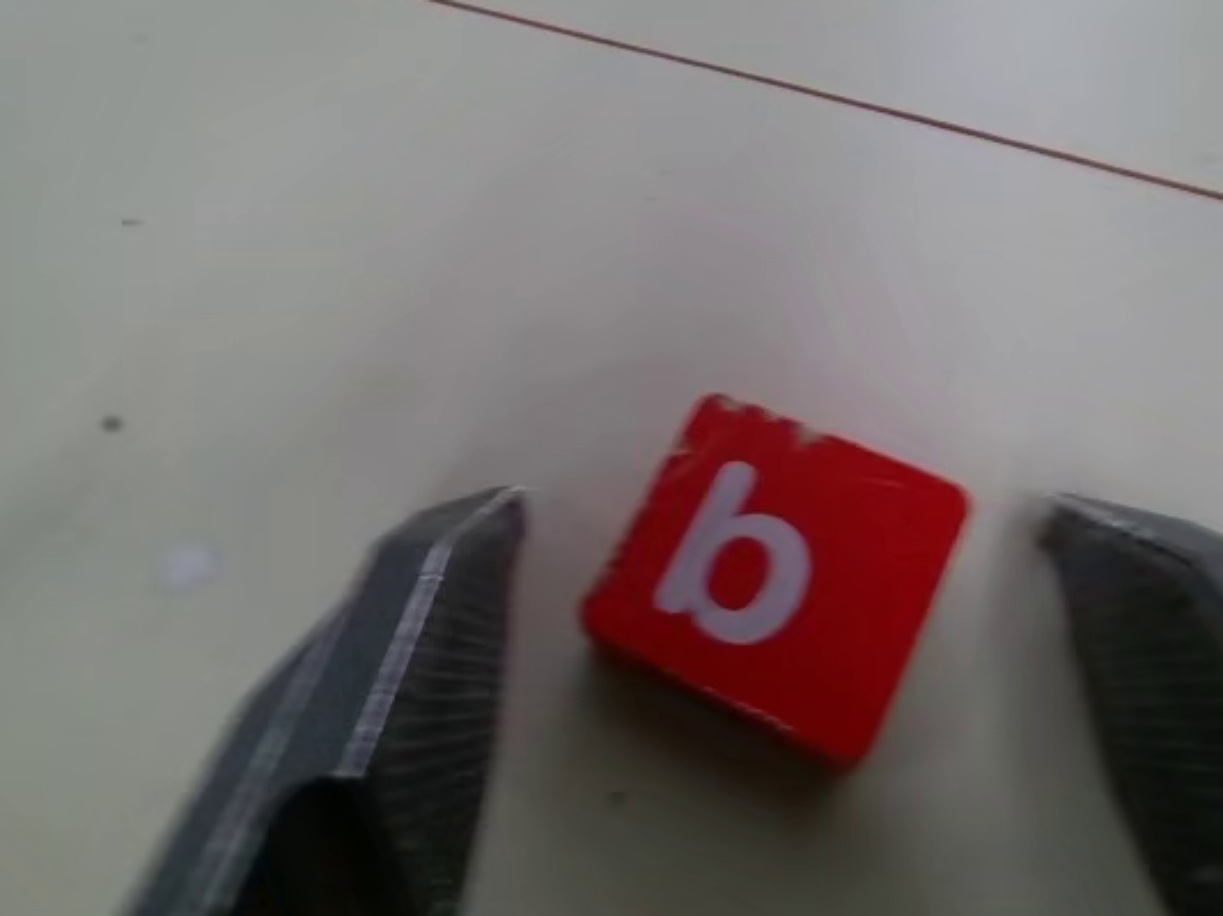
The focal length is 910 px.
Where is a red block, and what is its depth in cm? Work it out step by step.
Location: (769, 577)
Edges: (645, 500), (917, 634)
Size in the image = √((917 - 645)² + (634 - 500)²) = 303 px
True size ≈ 2.9 cm
Depth = focal length · true size / size in the image = 910 · 2.9 / 303 = 8.7 cm
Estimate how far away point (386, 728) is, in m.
0.061
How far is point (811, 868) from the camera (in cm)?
8.4
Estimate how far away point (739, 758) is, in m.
0.090
